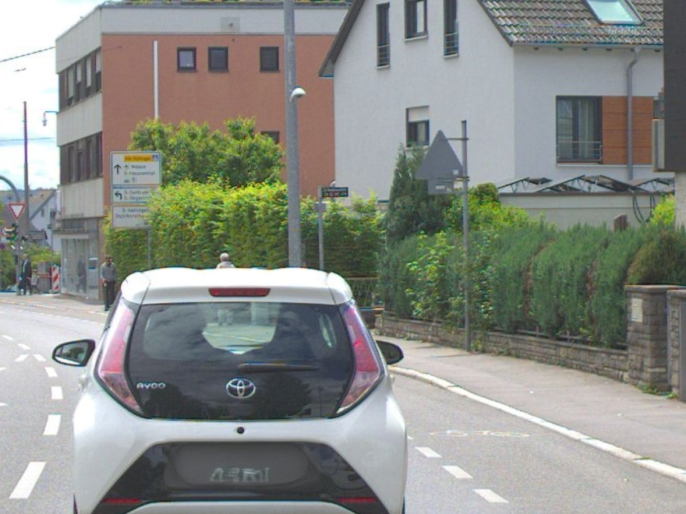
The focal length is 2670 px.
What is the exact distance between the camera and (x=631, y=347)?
32.6 meters

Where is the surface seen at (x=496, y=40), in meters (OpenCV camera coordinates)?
(3.80, -5.35, 66.53)

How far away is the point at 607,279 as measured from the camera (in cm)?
3363

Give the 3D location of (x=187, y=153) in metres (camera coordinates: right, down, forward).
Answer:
(-4.57, -3.03, 78.59)

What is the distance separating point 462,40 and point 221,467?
56.9 metres

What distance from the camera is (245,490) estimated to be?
12.0 meters

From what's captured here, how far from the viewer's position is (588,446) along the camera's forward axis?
2197 cm

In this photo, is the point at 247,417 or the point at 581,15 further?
the point at 581,15

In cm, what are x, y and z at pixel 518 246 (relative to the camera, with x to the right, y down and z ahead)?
(266, -16, 4055)

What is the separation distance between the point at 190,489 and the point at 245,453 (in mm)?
297

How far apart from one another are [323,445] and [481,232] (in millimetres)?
33485

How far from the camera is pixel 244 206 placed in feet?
225

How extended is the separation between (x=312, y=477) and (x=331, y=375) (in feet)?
1.53

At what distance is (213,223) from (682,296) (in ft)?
140

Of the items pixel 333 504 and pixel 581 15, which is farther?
pixel 581 15

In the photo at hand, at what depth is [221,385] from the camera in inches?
476

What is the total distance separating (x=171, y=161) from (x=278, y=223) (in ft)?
51.5

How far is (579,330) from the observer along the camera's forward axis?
117 ft

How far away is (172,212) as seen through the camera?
3105 inches

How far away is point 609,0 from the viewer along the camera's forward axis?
6644 centimetres
